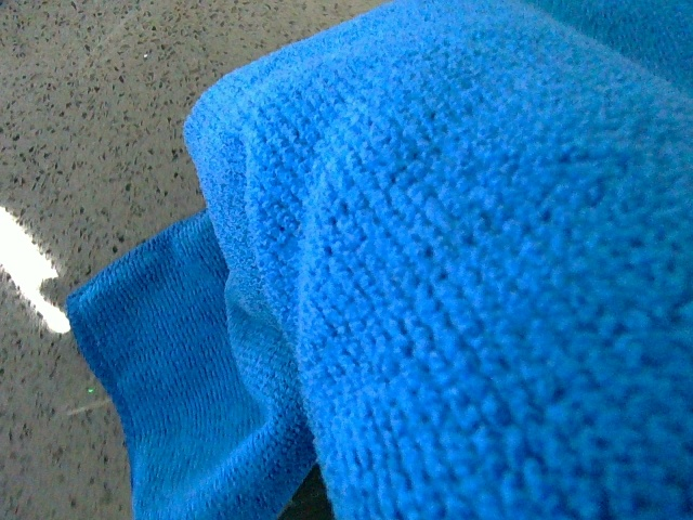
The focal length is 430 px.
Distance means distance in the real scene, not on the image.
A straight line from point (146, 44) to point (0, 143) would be 7.6 cm long.
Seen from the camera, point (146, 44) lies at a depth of 19.1 cm.
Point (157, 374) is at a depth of 13.8 cm.
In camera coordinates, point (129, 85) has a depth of 18.7 cm.
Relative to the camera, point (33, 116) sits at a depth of 18.7 cm.
